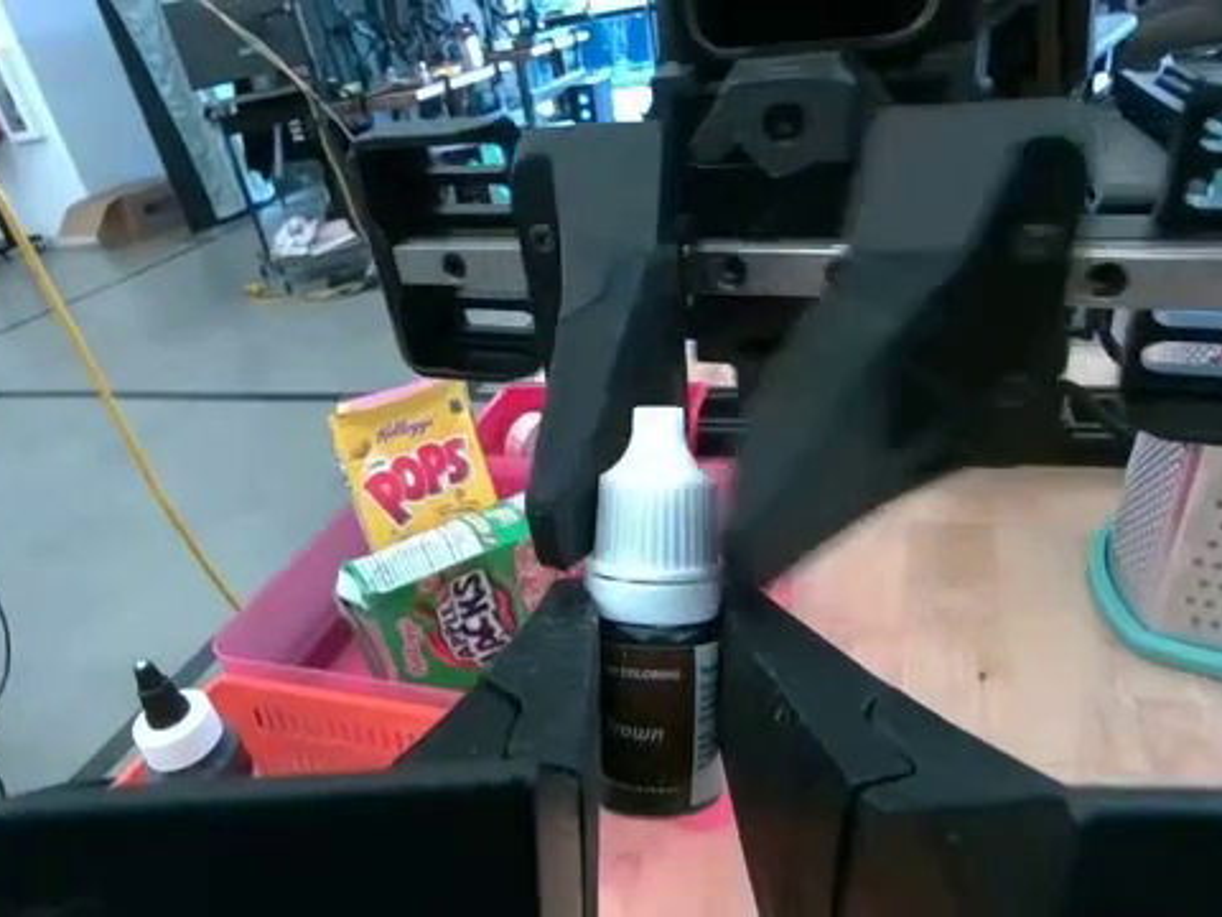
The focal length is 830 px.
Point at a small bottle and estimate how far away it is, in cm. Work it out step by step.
Location: (653, 571)
Edge pixels: (653, 408), (653, 813)
Apparent size = 813 - 408 = 405 px
Real size ~ 4.7 cm
Distance from the camera = focal length * real size / apparent size = 830 * 4.7 / 405 = 9.6 cm
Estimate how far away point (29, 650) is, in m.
1.96
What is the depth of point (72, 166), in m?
5.61
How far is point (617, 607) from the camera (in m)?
0.09
